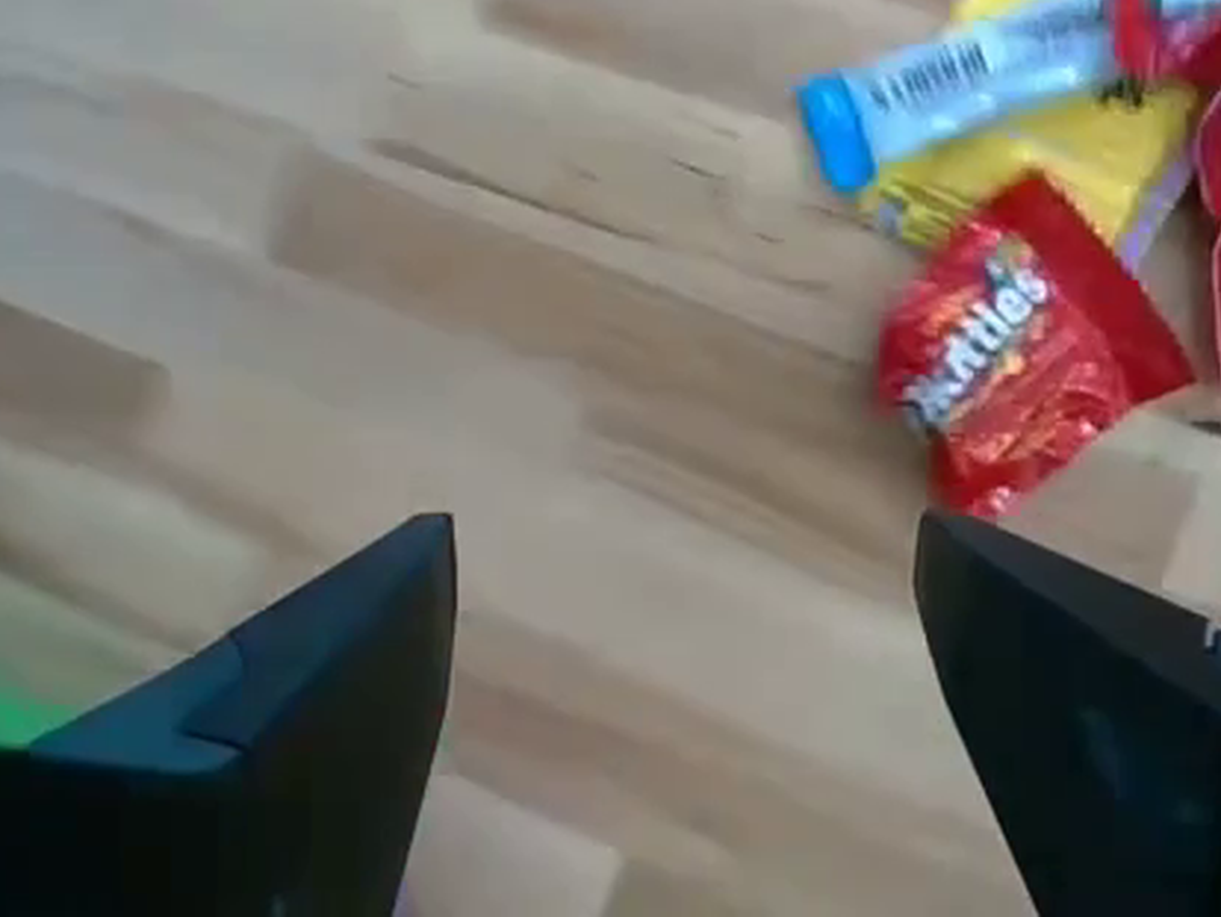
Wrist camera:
the red candy packet at <1024, 346> width:
7.0 centimeters.
camera range to the yellow candy packet at <1098, 140>:
25.9 centimeters.
